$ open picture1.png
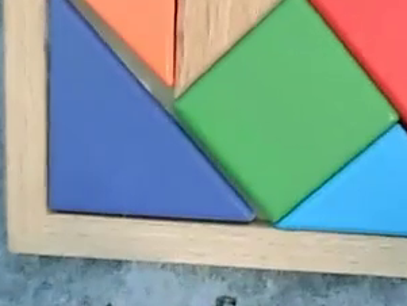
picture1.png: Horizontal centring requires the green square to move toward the left.
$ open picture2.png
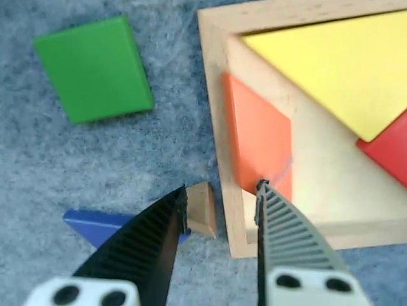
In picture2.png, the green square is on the left.
